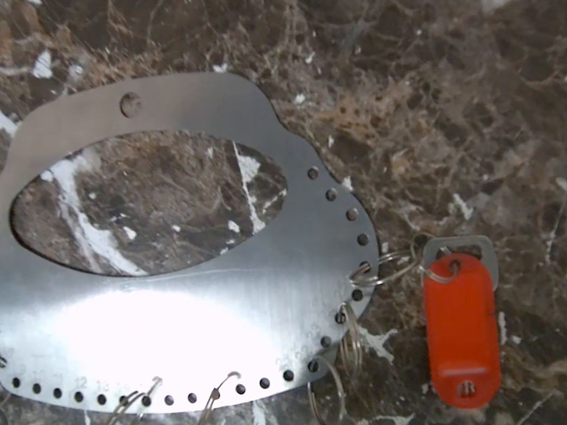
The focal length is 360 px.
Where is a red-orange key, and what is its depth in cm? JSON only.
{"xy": [457, 301], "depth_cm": 11.7}
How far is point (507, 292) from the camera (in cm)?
12.3
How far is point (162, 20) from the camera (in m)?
0.136
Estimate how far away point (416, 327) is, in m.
0.128
